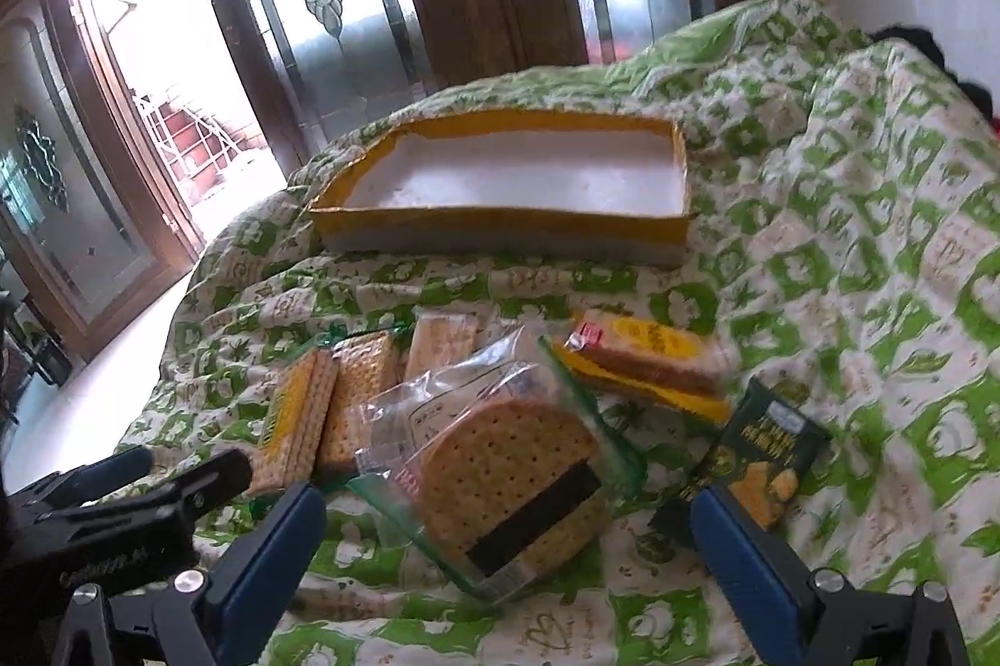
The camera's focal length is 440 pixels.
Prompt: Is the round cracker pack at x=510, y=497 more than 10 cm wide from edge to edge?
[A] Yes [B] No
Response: B

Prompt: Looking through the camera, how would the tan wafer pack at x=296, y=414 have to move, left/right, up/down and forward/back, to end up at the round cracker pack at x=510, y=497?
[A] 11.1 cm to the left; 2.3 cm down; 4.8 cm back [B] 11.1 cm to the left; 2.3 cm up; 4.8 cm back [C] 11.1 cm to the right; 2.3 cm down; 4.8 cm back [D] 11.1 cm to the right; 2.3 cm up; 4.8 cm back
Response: C

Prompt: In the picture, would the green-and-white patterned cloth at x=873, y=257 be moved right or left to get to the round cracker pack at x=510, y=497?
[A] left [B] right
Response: A

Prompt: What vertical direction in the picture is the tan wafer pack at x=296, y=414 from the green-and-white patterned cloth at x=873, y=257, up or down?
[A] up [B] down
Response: B

